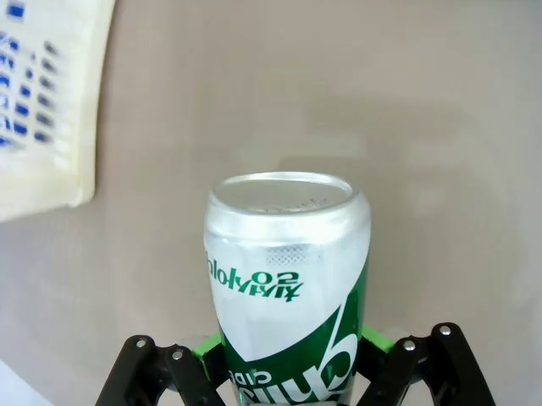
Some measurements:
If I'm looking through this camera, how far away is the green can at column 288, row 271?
7.3 centimeters
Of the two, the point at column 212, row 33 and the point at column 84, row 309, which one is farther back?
the point at column 84, row 309
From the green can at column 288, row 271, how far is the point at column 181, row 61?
14.0 centimeters
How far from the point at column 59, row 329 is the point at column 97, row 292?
10.2 centimeters
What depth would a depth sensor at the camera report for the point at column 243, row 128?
15.3 centimeters
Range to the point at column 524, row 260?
12.6 centimeters
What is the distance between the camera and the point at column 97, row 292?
20.7 centimeters
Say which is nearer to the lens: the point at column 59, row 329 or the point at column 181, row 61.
the point at column 181, row 61
